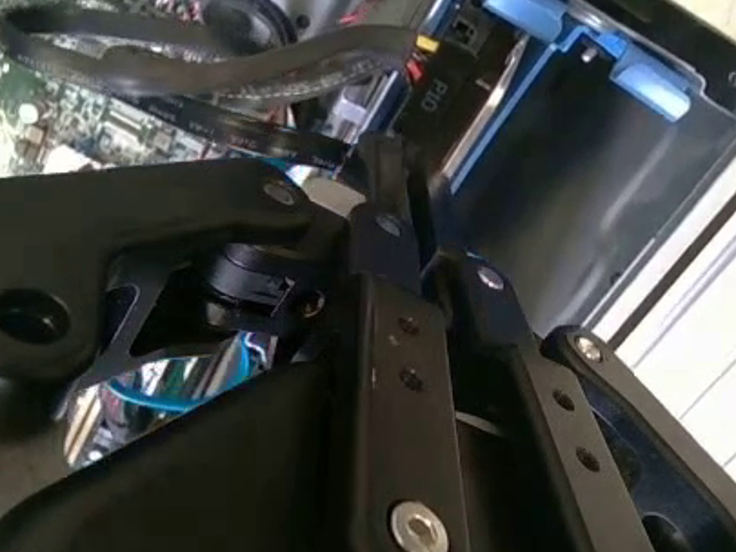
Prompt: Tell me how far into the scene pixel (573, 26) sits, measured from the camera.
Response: 0.166 metres

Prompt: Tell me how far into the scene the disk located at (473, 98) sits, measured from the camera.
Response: 0.160 metres

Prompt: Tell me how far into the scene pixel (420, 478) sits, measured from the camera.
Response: 0.074 metres

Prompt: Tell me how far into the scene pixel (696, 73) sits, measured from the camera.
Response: 0.149 metres

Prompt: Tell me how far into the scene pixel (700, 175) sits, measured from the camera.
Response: 0.155 metres

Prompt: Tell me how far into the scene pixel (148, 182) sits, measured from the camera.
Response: 0.100 metres

